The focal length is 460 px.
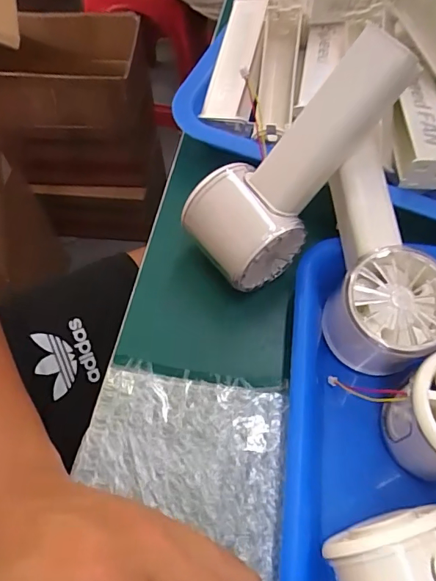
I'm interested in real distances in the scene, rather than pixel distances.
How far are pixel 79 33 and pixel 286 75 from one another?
0.704 meters

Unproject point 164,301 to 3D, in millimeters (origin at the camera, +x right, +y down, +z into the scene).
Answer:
(-35, 7, 303)

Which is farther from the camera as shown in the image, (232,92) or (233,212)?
(232,92)

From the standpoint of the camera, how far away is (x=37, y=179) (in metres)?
1.003

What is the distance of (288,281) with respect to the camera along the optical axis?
0.299 metres

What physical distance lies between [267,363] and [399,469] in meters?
0.092

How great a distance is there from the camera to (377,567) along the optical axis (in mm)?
181

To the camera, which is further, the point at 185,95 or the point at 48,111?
the point at 48,111

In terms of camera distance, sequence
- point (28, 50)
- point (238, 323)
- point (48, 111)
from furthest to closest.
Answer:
1. point (28, 50)
2. point (48, 111)
3. point (238, 323)

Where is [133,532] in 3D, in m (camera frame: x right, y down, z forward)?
(-0.033, 0.094, 0.179)

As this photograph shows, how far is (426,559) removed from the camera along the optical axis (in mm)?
176

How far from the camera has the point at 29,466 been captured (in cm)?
21.9

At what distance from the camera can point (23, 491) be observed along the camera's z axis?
0.206 metres

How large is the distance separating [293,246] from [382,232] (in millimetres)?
52

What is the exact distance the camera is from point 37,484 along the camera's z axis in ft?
0.690

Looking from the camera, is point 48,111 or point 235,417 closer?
point 235,417

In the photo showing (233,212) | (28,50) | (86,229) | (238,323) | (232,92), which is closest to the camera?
(233,212)

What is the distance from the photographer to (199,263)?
1.034 ft

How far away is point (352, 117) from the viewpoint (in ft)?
0.781

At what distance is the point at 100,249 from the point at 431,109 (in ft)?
3.296

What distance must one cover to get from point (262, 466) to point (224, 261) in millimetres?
115

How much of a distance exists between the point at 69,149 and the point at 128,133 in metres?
0.128

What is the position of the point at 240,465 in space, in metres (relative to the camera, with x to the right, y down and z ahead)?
(0.012, 0.094, 0.248)
